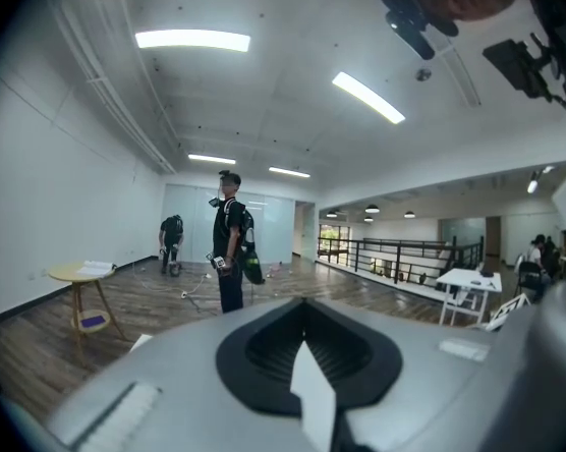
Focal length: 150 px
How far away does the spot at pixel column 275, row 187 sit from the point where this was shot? roughly 4.797 m
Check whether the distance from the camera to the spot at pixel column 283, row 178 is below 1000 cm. yes
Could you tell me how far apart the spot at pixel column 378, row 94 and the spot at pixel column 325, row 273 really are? roughly 3.741 m
